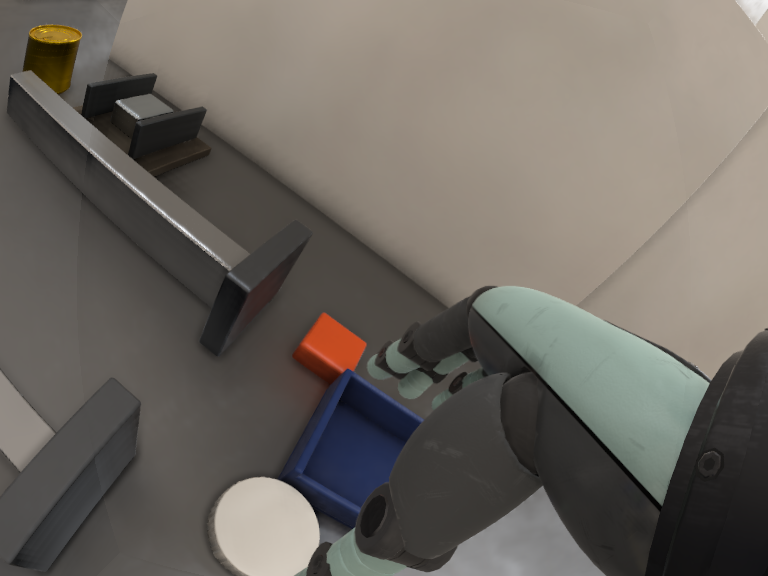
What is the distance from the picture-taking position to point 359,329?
15.43 inches

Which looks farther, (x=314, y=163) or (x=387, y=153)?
(x=314, y=163)

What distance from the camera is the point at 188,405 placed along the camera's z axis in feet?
0.780

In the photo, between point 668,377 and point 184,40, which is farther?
point 184,40

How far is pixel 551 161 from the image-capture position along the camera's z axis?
0.389m

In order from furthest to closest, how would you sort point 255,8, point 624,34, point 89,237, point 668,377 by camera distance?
point 255,8 > point 624,34 > point 89,237 > point 668,377

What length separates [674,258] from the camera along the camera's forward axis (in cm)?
43.8

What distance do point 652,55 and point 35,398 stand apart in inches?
23.88

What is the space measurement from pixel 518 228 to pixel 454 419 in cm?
40.1

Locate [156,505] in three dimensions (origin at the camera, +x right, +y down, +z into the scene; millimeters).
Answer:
(-135, 129, 180)

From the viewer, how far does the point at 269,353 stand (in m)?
0.309

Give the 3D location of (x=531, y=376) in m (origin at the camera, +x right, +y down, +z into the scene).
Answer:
(0.030, 0.018, 0.075)

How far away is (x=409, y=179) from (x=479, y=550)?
396mm

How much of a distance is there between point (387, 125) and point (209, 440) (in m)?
0.364

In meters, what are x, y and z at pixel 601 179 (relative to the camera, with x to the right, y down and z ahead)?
(0.244, -0.122, 0.380)

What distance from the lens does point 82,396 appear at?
0.192m

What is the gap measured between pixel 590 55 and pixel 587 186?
0.484 feet

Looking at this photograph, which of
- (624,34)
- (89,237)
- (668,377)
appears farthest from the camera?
(624,34)

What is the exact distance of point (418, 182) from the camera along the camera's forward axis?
444mm

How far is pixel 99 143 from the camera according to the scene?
10.65 inches

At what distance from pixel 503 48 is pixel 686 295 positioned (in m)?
0.428

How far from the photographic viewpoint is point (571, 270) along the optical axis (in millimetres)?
444
